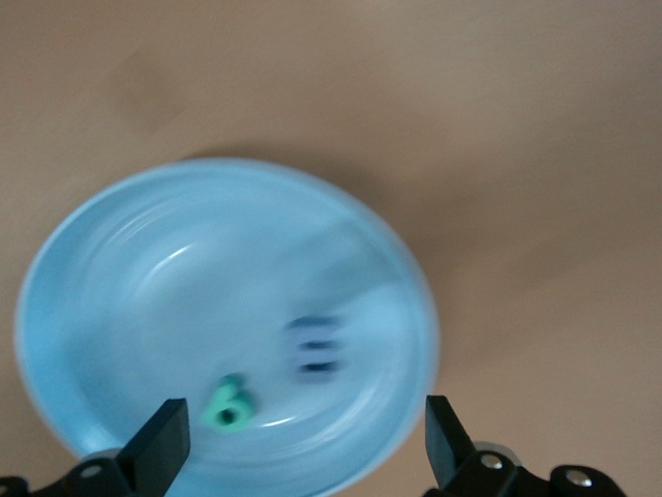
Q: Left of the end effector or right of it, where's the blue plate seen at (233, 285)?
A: left
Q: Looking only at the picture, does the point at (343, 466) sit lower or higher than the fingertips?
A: lower
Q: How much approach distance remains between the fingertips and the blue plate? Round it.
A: 4 centimeters
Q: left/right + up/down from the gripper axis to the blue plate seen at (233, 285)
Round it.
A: 4 centimeters to the left and 4 centimeters up
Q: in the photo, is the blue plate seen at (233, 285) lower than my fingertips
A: no
